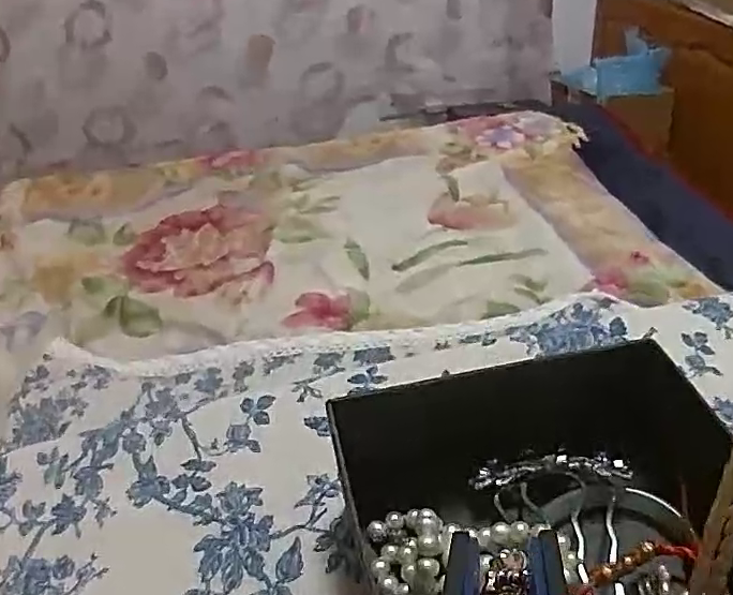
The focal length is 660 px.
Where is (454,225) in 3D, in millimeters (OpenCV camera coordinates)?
(137, -114, 1032)

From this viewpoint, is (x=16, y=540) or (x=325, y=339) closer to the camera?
(x=16, y=540)

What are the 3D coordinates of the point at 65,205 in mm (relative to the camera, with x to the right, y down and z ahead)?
(-580, -187, 1164)

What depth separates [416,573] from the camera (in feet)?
0.682

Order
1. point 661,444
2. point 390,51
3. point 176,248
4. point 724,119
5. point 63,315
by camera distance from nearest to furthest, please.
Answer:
point 661,444, point 63,315, point 176,248, point 724,119, point 390,51

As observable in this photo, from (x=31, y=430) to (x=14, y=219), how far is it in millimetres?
667

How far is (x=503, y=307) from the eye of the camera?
83.5 cm

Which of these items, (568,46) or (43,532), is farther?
(568,46)

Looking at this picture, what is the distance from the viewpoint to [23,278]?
97.0 cm

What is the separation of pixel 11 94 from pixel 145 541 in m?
1.905

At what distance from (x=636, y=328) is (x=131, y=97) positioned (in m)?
1.839

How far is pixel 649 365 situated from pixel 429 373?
0.113m

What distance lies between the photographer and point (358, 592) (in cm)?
22.1

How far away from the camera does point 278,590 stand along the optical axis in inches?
8.84

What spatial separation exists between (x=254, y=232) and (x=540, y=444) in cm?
87.1

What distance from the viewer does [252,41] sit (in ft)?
6.075

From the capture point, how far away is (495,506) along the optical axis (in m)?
0.238

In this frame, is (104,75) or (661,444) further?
(104,75)

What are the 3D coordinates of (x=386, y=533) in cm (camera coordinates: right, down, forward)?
(0.5, 8.5, 23.0)

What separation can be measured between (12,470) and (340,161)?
1043 mm

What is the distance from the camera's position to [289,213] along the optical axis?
3.619 ft

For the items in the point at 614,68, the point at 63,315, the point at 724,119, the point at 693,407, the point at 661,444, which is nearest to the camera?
the point at 693,407

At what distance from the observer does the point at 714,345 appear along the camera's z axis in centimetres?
31.8
